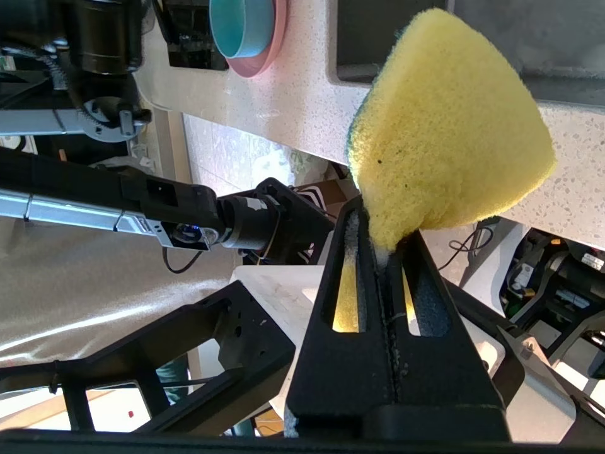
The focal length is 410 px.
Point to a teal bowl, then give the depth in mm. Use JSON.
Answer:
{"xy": [239, 24], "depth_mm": 597}

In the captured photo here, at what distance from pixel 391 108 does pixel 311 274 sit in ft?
1.027

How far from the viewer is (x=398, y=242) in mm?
114

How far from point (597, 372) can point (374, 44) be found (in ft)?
3.221

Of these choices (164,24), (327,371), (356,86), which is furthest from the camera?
(164,24)

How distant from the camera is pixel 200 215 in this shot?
57.5cm

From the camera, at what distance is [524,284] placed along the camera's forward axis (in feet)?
3.443

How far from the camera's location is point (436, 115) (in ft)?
0.347

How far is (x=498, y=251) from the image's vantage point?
1079mm

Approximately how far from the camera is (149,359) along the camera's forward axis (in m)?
0.323

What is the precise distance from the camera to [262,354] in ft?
0.972

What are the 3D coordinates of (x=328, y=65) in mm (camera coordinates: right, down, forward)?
(32, -206, 521)

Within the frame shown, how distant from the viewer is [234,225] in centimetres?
64.6

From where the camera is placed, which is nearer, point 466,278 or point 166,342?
point 166,342

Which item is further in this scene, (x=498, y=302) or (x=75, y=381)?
(x=498, y=302)

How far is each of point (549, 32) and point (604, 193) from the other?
0.298m

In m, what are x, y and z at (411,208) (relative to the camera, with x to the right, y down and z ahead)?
(0.030, -0.005, 0.110)

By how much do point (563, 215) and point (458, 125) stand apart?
0.266 metres
